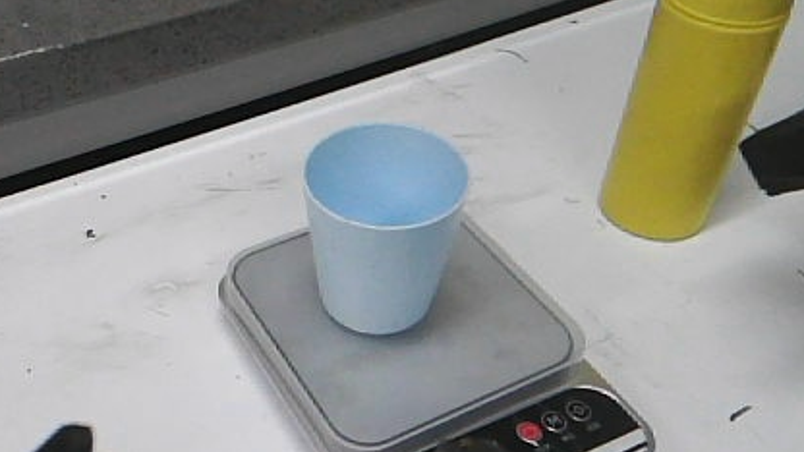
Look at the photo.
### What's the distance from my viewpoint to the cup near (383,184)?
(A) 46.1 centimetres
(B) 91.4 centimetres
(A) 46.1 centimetres

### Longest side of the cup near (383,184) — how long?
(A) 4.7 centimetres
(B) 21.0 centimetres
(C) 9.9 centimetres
(C) 9.9 centimetres

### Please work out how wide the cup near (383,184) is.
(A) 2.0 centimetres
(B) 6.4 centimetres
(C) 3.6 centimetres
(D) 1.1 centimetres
(B) 6.4 centimetres

